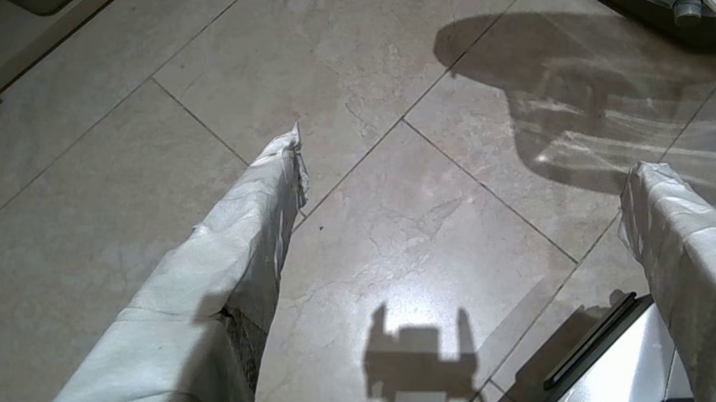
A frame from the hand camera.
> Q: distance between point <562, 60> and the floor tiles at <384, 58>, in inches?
About 11.4 in
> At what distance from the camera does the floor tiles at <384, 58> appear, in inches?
About 33.5 in
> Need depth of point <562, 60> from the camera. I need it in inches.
About 32.4 in
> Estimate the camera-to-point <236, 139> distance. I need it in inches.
About 33.0 in
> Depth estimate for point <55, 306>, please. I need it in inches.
About 31.8 in
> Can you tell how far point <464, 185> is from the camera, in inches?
About 31.0 in
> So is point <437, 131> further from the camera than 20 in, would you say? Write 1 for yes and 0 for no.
1
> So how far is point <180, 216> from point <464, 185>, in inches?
About 16.7 in
